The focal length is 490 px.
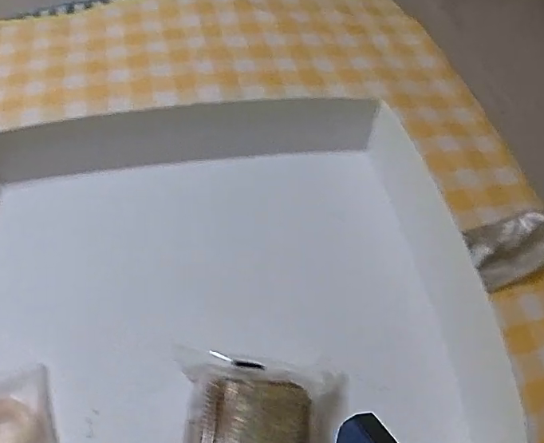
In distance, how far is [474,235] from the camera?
326 millimetres

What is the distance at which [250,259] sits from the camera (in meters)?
0.29

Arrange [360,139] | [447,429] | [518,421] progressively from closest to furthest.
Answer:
1. [518,421]
2. [447,429]
3. [360,139]

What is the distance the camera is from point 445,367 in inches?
10.55

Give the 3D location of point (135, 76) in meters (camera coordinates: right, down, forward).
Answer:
(-0.111, -0.126, 0.399)

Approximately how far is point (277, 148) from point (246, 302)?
122 mm

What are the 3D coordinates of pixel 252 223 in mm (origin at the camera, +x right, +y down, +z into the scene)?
(-12, 2, 313)

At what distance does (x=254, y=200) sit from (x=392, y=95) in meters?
0.18

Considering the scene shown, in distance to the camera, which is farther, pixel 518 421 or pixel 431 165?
pixel 431 165

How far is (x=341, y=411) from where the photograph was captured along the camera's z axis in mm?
244

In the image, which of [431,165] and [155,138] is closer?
[155,138]

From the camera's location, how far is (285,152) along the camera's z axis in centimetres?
35.2

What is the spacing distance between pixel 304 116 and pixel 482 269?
156 millimetres

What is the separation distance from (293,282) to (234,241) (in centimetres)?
4.4

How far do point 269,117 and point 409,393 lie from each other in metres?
0.20

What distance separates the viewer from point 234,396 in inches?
8.49

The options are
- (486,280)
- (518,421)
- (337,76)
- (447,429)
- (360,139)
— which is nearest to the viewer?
(518,421)

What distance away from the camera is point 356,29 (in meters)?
0.48

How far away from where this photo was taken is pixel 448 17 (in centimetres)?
56.7

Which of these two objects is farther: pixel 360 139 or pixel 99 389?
pixel 360 139

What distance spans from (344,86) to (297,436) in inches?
11.91

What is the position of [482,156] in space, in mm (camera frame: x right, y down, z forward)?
(179, -57, 384)

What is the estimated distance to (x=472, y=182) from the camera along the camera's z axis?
362 mm
